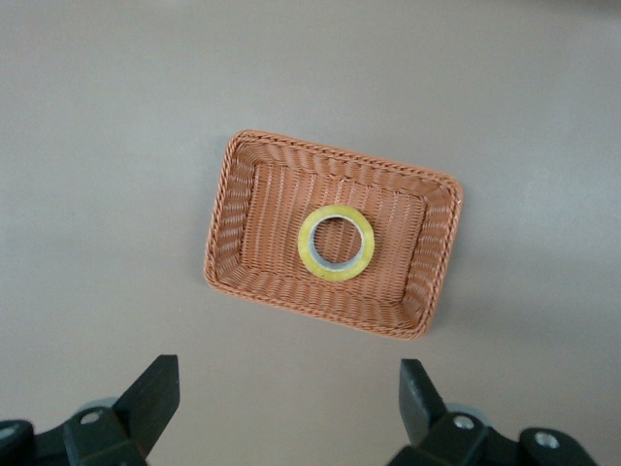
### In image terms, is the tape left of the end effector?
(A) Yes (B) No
B

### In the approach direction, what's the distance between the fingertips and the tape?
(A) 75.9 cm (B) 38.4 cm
B

